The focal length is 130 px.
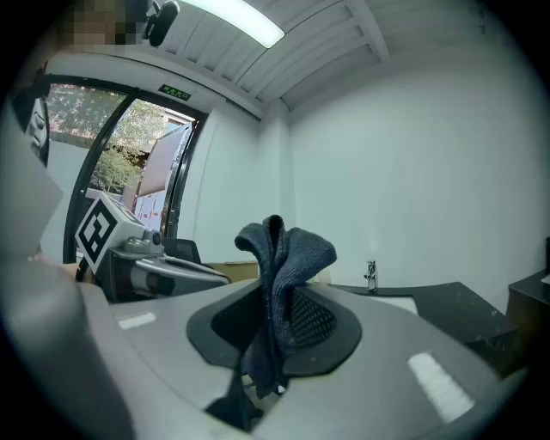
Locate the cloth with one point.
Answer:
(294,251)

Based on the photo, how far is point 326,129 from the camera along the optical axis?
991mm

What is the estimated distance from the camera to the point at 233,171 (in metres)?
1.08

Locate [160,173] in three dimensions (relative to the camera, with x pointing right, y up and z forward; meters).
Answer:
(-1.339, 0.517, 1.161)

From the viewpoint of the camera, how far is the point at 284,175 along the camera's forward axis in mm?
1062

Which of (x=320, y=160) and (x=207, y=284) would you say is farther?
(x=320, y=160)

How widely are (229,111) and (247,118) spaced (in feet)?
0.79

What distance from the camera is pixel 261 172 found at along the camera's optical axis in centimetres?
119.6

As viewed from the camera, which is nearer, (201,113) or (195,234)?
(195,234)

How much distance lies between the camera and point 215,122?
1019 mm

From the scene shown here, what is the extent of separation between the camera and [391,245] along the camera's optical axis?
56.4cm

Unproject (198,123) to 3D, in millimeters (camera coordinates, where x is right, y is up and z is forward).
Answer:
(-824, 1012, 1084)

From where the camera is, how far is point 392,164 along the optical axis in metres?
0.60

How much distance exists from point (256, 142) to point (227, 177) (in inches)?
25.04

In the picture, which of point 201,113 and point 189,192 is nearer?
point 189,192

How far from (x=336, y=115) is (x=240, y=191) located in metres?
1.11

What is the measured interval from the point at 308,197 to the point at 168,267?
1.01 metres

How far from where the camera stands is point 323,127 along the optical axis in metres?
1.01
